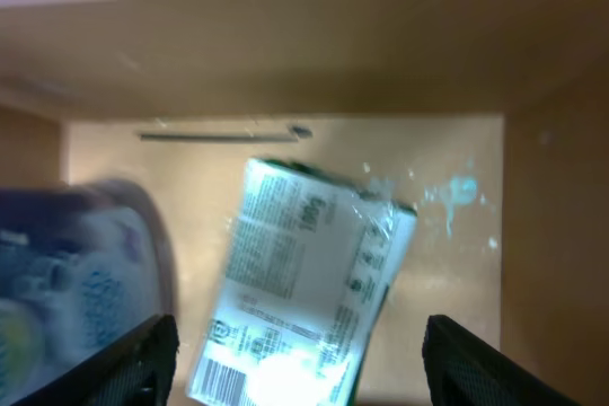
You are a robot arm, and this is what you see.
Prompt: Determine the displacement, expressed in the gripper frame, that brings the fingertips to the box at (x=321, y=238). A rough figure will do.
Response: 0 inches to the right, 1 inch up, 1 inch forward

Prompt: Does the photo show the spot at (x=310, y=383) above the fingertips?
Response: no

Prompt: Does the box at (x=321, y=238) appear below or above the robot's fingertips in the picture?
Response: above

